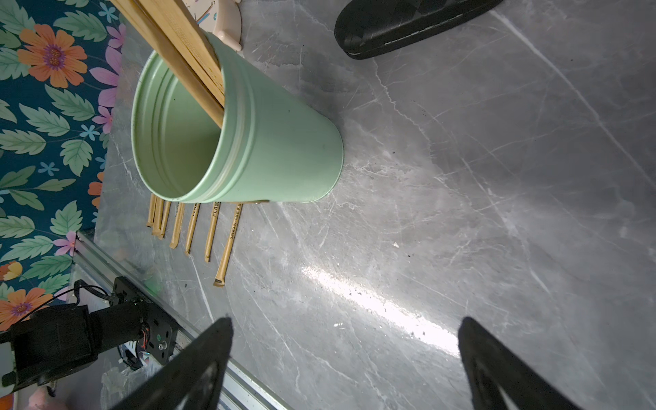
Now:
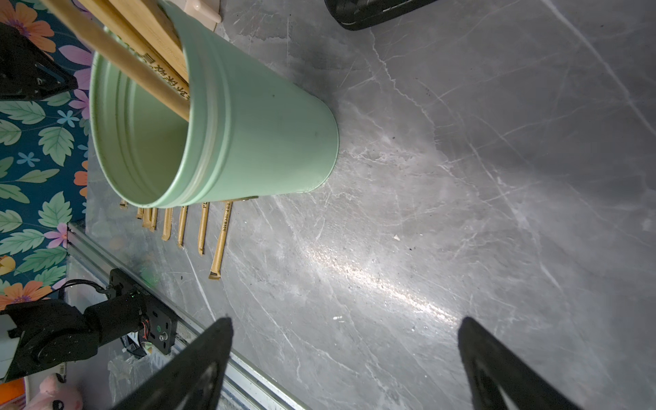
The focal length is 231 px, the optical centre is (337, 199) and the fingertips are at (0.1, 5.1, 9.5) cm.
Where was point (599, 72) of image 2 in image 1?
[572, 98]
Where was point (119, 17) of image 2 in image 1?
[170, 44]
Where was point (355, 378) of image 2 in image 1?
[354, 388]
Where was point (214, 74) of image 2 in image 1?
[244, 90]
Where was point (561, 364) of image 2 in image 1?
[554, 369]
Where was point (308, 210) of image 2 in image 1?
[312, 219]
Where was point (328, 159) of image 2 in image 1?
[333, 171]
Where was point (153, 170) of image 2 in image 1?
[179, 173]
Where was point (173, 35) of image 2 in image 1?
[214, 58]
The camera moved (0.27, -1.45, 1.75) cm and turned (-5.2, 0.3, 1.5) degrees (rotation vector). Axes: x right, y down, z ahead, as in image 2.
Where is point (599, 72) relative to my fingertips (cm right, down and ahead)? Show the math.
Same point in image 1: (572, 98)
Lens distortion: small
Without the rotation = (572, 98) rotated by (5.2, -0.3, -1.5) degrees = (577, 66)
Shift in x = 577 − 599 = -22 px
Pixels from centre = 577 − 337 = 240 px
Depth = (focal length × move right − pixels from centre × move ahead) / shift = (231 × 0.27 − 240 × 1.75) / (-22) = (62.37 − 420) / (-22) = -357.63 / (-22) = 16.3 cm
Right of the camera ≈ 18.6 cm
Down from the camera ≈ -8.4 cm
From the fingertips = (right, down, depth) − fingertips = (18.6, -8.4, 16.3) − (0.1, 5.1, 9.5) = (18.5, -13.5, 6.8) cm
Between the fingers? no
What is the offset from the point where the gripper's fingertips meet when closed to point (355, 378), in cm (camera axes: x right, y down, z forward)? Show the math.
Same point in image 1: (354, 388)
Lens distortion: small
Without the rotation = (354, 388) rotated by (5.2, -0.3, -1.5) degrees = (356, 355)
Shift in y = 355 − 378 = -23 px
Pixels from centre = 355 − 199 = 156 px
Depth = (focal length × move down − pixels from centre × move ahead) / shift = (231 × (-1.45) − 156 × 1.75) / (-23) = (-334.95 − 273) / (-23) = -607.95 / (-23) = 26.4 cm
Right of the camera ≈ 1.9 cm
Down from the camera ≈ 19.2 cm
From the fingertips = (right, down, depth) − fingertips = (1.9, 19.2, 26.4) − (0.1, 5.1, 9.5) = (1.8, 14.1, 16.9) cm
Between the fingers? no
